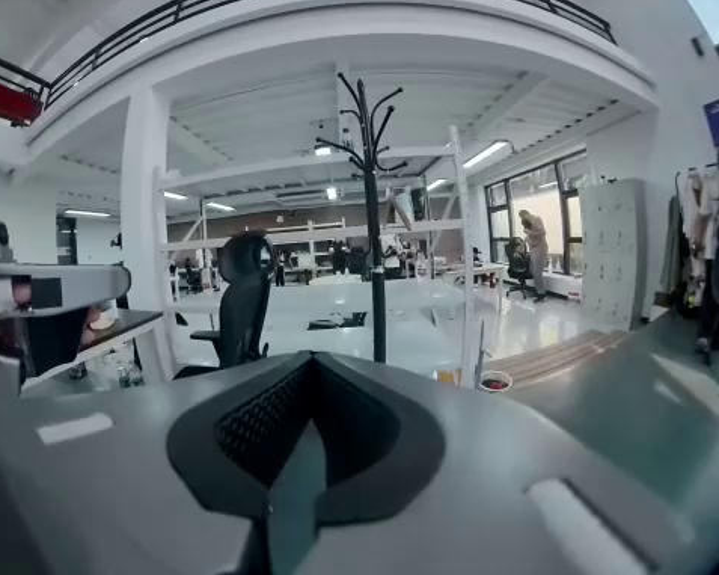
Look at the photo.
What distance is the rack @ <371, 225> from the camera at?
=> In camera coordinates, the rack @ <371, 225> has a depth of 0.82m.
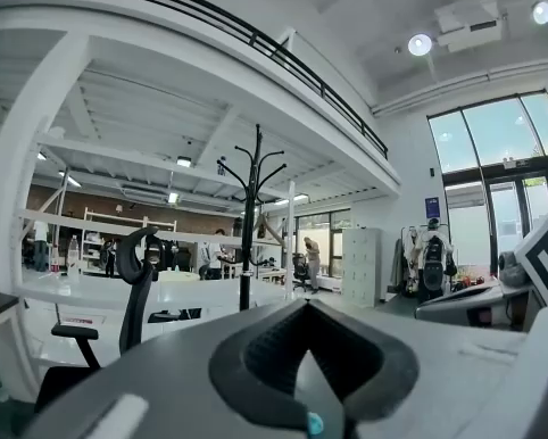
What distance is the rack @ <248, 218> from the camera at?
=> In camera coordinates, the rack @ <248, 218> has a depth of 0.86m.
